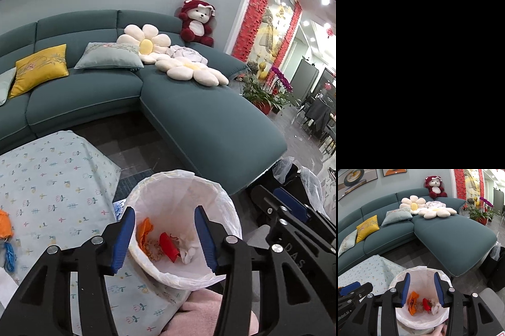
the light floral cloth at x=46, y=185 distance from viewpoint = 297 millimeters.
camera range to the teal corner sofa at x=202, y=115 = 675 millimeters.
nearer the camera, the white bag at x=211, y=192 or the orange scrap at x=144, y=234 = The white bag.
closest to lens, point x=211, y=295 or point x=282, y=135 = Point x=211, y=295.
proximity winner point x=207, y=41 vs point x=76, y=128 = Point x=76, y=128.
